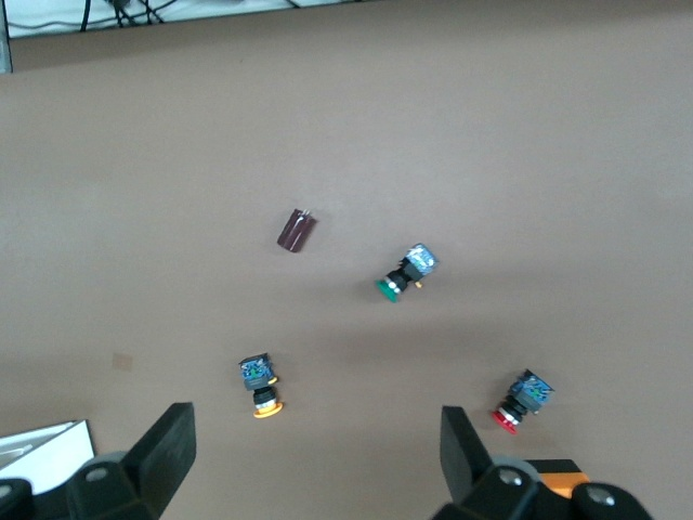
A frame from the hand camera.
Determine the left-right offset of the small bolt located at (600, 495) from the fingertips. Should be 6.8 cm to the right.
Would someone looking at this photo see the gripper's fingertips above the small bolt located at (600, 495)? Yes.
